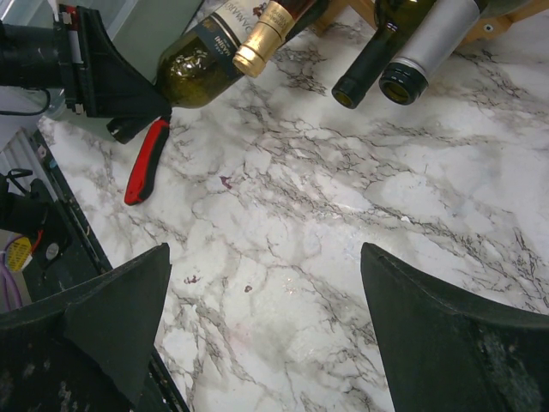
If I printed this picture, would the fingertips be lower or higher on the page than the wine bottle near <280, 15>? In the picture, the fingertips appear lower than the wine bottle near <280, 15>.
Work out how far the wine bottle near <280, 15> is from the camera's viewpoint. Around 11.8 inches.
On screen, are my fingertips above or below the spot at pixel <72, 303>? The fingertips appear above the spot at pixel <72, 303> in the picture.
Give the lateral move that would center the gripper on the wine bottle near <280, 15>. Best guess: 0.4 inches to the right.
